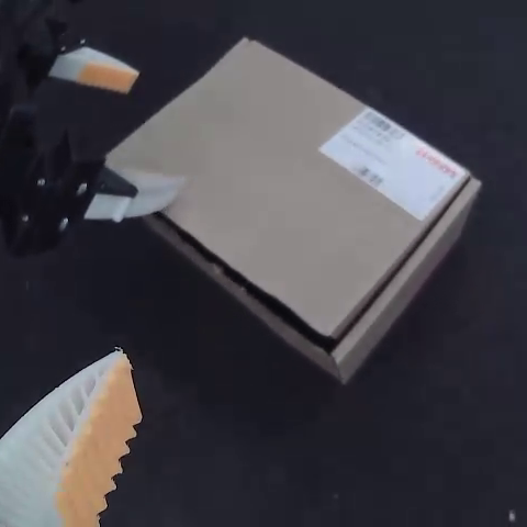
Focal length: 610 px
Q: In the real world, how long is the white label?
[1] 0.018 m
[2] 0.009 m
[3] 0.035 m
[4] 0.067 m
A: 4
Q: Range to the white label?
[1] 0.323 m
[2] 0.706 m
A: 1
